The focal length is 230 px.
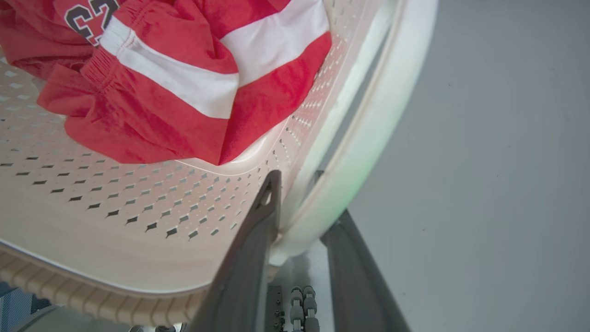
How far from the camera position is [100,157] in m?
0.200

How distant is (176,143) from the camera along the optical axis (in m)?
0.219

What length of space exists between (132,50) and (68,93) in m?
0.072

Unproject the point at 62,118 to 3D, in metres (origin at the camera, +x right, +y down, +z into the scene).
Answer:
(-0.205, -0.040, 0.195)

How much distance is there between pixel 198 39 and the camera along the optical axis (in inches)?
7.48

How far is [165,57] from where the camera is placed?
0.184 metres

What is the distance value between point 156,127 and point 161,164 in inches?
1.58

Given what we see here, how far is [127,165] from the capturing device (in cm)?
20.7

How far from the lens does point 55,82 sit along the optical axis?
0.607 ft

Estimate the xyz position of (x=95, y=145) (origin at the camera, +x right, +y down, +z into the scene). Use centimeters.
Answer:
(-17.7, -1.5, 19.9)

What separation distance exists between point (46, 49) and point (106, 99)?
5.9 cm

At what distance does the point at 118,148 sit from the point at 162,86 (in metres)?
0.074

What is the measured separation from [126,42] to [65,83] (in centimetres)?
6.8

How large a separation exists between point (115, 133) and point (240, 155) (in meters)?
0.116

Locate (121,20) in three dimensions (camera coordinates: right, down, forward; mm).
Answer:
(-135, -112, 174)

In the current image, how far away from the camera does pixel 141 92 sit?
0.191 m

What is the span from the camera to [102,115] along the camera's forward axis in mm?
198

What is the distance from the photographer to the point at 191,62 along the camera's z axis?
0.188 meters
